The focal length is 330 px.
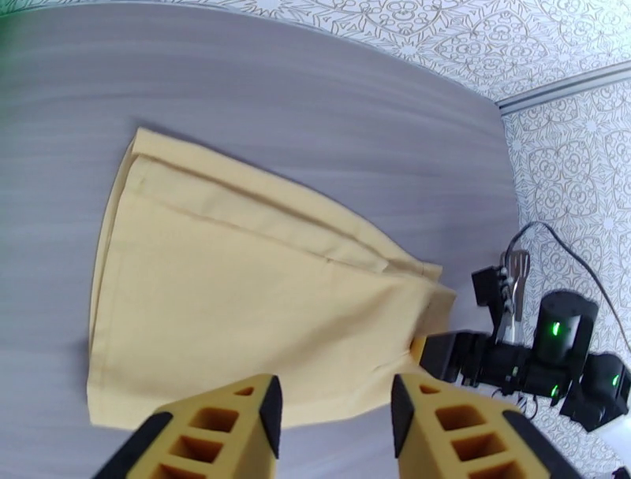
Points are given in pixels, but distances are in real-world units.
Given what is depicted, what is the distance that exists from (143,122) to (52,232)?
12.8cm

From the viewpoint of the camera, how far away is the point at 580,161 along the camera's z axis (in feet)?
1.73

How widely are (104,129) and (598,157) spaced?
2.673ft

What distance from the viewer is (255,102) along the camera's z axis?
0.32 metres

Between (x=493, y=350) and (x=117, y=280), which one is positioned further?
(x=493, y=350)

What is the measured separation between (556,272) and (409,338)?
449 mm

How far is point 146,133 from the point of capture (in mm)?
250

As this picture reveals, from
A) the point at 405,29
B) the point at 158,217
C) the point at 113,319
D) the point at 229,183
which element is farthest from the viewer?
the point at 405,29

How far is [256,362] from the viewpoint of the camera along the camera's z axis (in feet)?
0.96

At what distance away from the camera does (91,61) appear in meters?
0.22

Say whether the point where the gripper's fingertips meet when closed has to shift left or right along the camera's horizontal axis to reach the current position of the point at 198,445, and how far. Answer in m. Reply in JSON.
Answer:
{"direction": "left", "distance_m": 0.031}

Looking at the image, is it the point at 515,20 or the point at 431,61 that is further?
the point at 431,61

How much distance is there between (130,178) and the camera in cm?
24.4

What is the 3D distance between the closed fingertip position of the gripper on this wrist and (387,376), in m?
0.33

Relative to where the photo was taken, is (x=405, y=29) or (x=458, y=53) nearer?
(x=405, y=29)

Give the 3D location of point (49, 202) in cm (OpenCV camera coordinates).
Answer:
(-23.1, -2.7, 19.7)

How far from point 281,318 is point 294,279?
0.137 ft

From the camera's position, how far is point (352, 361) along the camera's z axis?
0.36m

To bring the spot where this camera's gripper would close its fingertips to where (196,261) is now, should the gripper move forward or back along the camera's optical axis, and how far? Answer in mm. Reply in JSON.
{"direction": "forward", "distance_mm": 182}

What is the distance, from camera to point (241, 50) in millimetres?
314

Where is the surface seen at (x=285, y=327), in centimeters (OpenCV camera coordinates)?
(-3.9, 9.2, 31.6)

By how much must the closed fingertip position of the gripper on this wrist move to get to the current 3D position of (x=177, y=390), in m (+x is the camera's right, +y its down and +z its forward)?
(-0.134, 0.091, 0.156)

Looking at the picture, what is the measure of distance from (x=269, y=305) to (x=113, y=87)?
0.26 meters

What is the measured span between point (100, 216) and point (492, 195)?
63.9 cm

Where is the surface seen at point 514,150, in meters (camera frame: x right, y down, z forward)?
(0.444, -0.195, 0.661)

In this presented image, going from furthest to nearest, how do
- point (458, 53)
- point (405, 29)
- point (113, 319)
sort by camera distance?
1. point (458, 53)
2. point (405, 29)
3. point (113, 319)

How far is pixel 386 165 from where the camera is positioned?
1.379 feet
